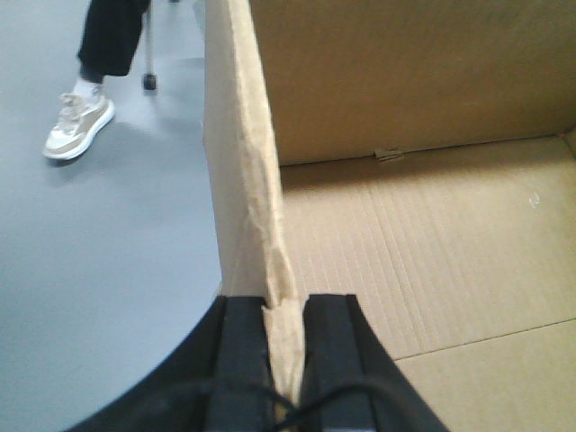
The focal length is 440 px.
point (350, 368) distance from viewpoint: 85 mm
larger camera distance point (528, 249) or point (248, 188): point (528, 249)
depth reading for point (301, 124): 306 mm
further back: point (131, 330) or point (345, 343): point (131, 330)
